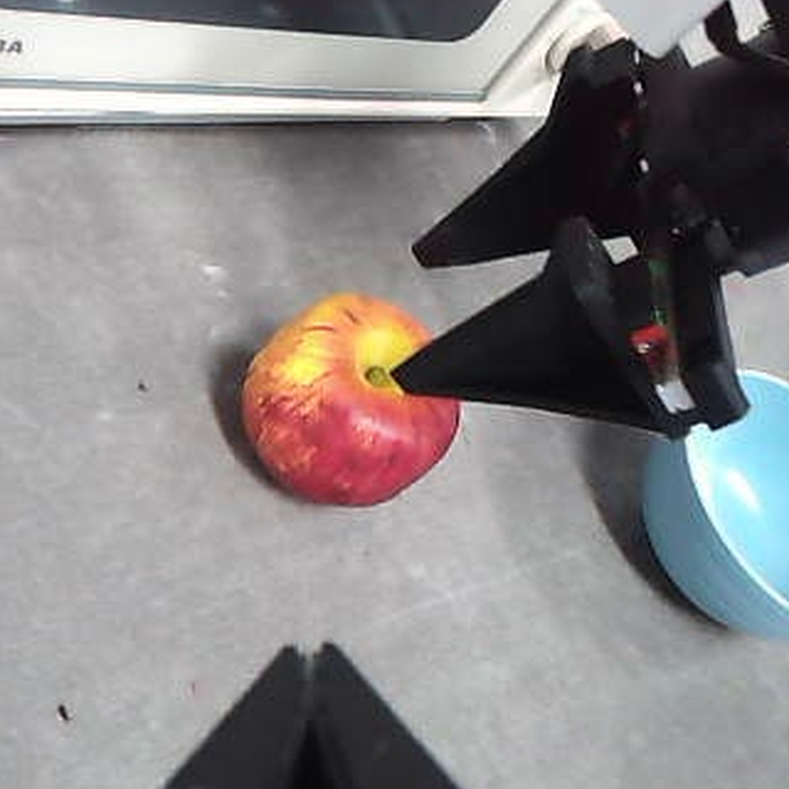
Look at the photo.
Before grasping the apple at [353, 400], should you move the gripper right? Return a boolean.
Answer:
True
Estimate the distance between the camera and the apple at [353, 400]. In centimetres, please. No need to be exact. Just the number.
Answer:
38
